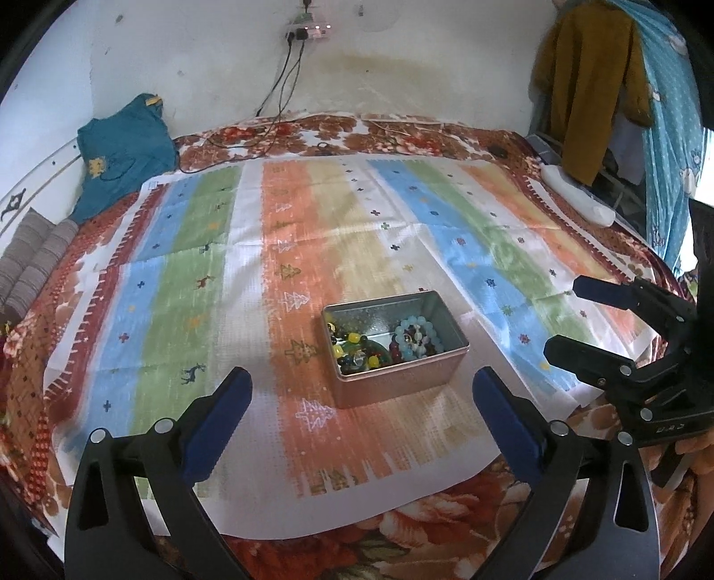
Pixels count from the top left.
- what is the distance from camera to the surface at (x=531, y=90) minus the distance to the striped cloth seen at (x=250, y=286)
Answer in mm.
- 527 millimeters
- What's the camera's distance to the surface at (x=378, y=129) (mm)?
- 917 millimeters
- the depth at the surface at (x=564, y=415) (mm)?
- 239 millimeters
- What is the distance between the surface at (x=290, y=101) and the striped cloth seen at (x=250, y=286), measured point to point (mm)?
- 896 millimeters
